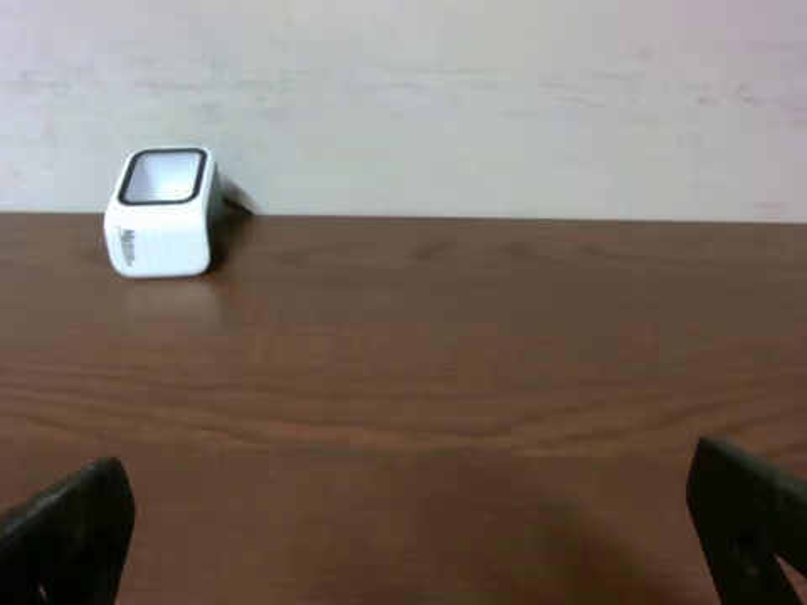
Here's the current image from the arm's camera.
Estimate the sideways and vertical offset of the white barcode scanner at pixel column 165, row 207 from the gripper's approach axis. 20.3 centimetres left / 5.1 centimetres down
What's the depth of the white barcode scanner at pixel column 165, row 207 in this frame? Approximately 46.8 centimetres
